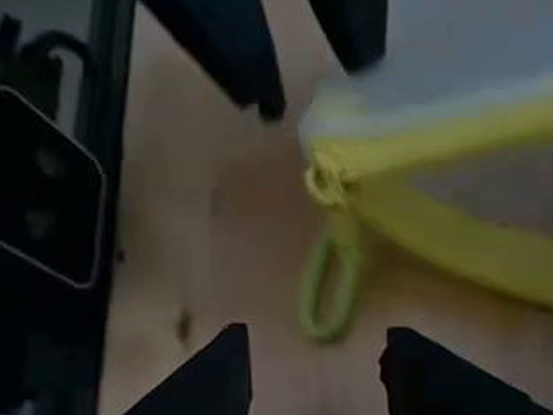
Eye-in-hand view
Of the two, pixel (164, 150) and pixel (123, 405), the farther is pixel (164, 150).
Of pixel (283, 368) and pixel (151, 44), nearest the camera position is pixel (283, 368).
Of pixel (373, 44) and pixel (527, 410), the camera is closer to pixel (527, 410).
From the lens, pixel (136, 364) is about 5.7 inches away.
